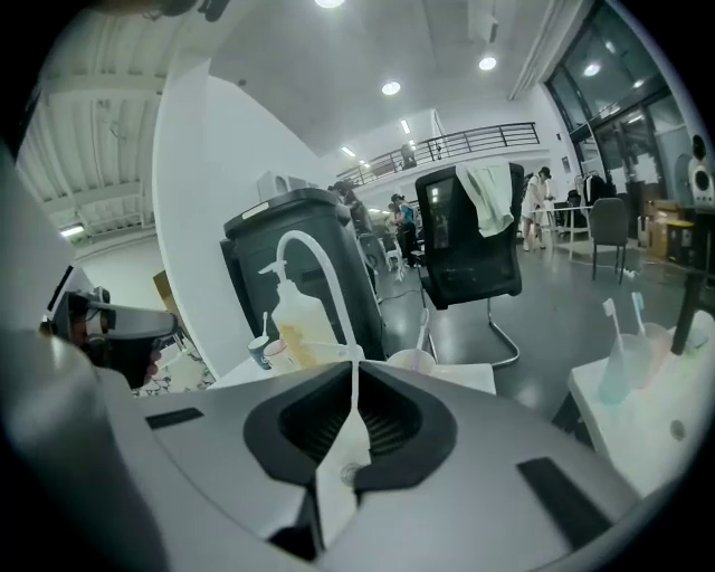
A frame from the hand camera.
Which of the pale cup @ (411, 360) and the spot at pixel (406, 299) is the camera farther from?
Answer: The spot at pixel (406, 299) is further away.
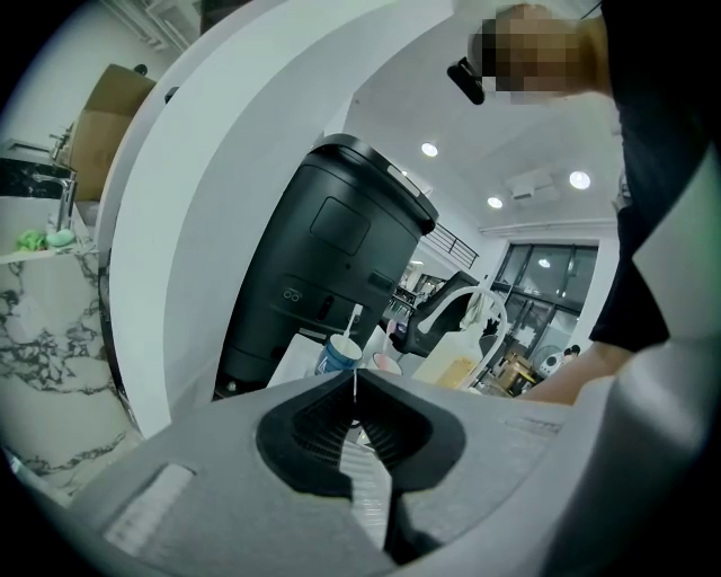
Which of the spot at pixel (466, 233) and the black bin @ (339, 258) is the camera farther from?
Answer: The spot at pixel (466, 233) is further away.
